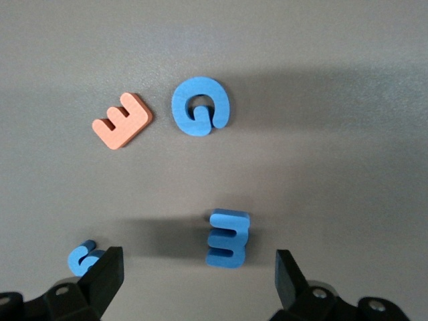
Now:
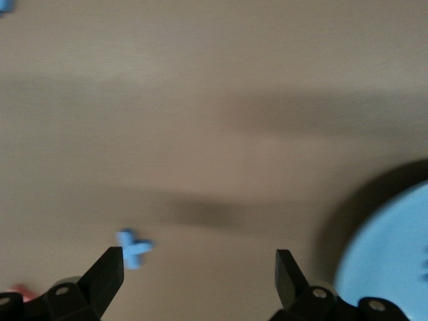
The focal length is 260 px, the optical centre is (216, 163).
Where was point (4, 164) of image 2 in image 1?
[130, 293]
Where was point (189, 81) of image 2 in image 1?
[390, 213]
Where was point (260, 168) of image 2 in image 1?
out of view
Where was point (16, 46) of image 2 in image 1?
[167, 165]
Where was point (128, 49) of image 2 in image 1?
[315, 174]
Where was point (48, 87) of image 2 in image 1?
[201, 212]
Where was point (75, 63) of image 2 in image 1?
[241, 187]
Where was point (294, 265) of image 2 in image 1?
on the gripper
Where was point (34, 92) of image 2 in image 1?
[181, 217]
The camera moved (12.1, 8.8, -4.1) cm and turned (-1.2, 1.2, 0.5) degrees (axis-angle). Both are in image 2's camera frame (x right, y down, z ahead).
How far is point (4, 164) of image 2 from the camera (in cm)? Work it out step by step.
In image 1: (130, 293)
Lens distortion: small
Without the rotation = (130, 293) rotated by (1.2, -1.2, -0.5) degrees = (126, 288)
Disparity in y = 288 - 164 = 124 px
Pixels from centre = 288 - 163 = 125 px
Depth = (focal length * move down - pixels from centre * move ahead) / disparity = (260 * 8.8 - 125 * (-4.1)) / 124 = (2288 - (-512.5)) / 124 = 2800.5 / 124 = 22.6 cm
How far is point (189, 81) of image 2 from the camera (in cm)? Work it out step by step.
In image 1: (390, 213)
Lens distortion: small
Without the rotation = (390, 213) rotated by (1.2, -1.2, -0.5) degrees = (382, 205)
Disparity in x = 382 - 189 = 193 px
Pixels from centre = 382 - 216 = 166 px
Depth = (focal length * move right - pixels from centre * move ahead) / disparity = (260 * 12.1 - 166 * (-4.1)) / 193 = (3146 - (-680.6)) / 193 = 3826.6 / 193 = 19.8 cm
